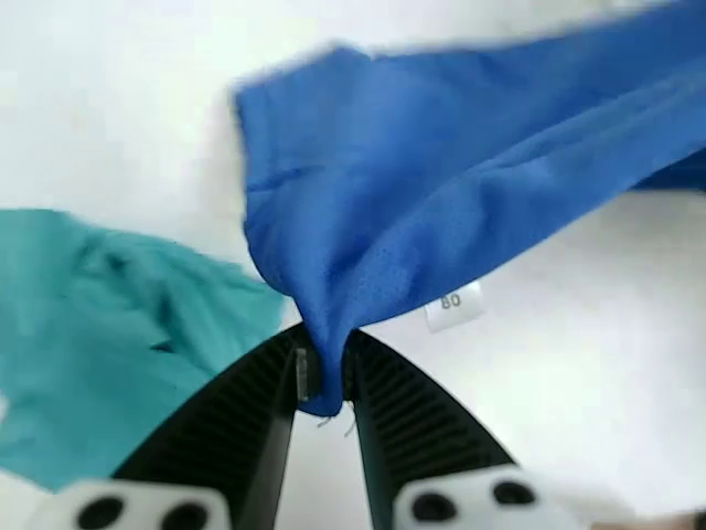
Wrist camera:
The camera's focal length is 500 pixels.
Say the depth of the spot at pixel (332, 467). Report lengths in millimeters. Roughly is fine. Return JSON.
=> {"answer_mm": 281}
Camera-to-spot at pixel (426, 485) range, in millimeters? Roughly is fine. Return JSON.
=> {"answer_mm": 75}
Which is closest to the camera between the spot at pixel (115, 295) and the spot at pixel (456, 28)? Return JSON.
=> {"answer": "spot at pixel (456, 28)"}
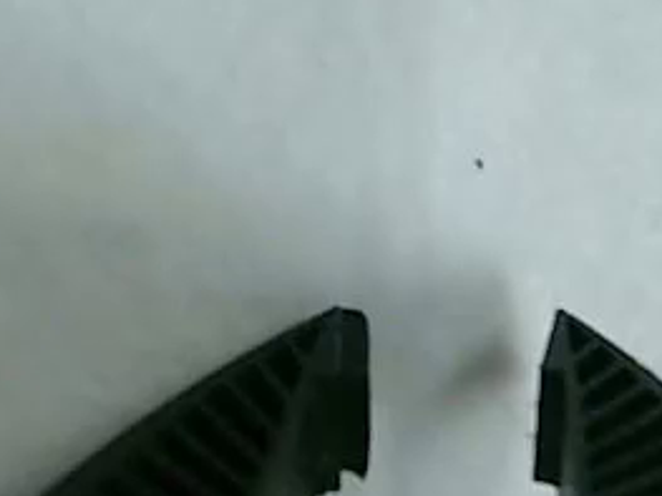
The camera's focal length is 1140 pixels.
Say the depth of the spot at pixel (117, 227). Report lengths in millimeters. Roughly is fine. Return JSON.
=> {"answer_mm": 120}
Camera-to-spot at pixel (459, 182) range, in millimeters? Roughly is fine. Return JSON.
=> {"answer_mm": 127}
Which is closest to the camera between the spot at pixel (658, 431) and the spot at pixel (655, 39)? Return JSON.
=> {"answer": "spot at pixel (658, 431)"}
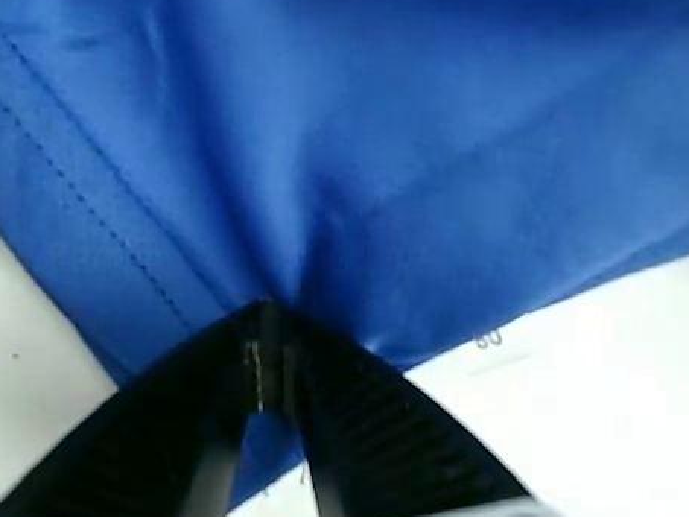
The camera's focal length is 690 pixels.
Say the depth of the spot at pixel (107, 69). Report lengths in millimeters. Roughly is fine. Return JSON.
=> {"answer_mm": 113}
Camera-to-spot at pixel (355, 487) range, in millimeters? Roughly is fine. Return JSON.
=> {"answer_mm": 84}
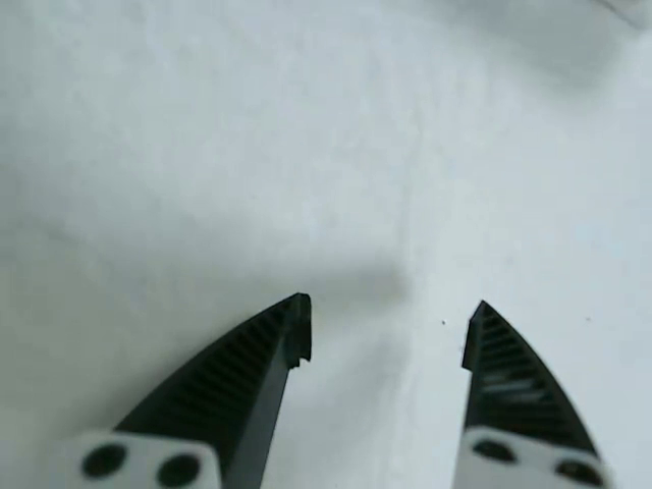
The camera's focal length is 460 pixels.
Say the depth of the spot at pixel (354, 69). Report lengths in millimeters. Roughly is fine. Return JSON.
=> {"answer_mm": 144}
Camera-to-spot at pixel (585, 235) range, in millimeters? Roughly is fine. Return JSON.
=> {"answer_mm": 163}
